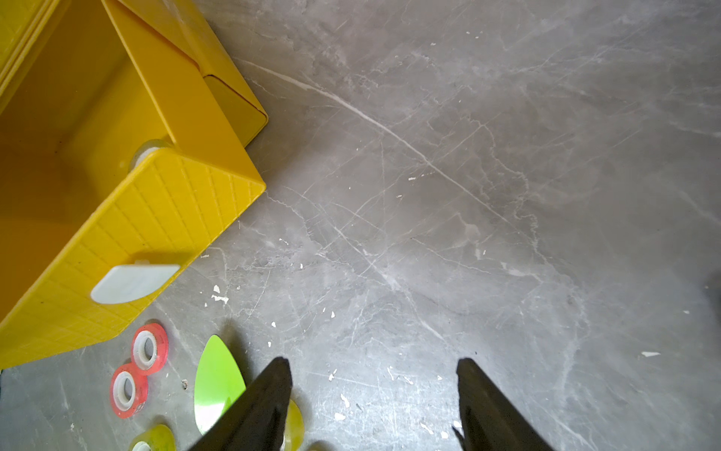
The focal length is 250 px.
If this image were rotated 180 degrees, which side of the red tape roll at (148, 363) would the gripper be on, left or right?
left
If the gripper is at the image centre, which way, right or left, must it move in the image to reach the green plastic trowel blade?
left
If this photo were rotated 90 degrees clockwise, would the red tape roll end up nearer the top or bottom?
top
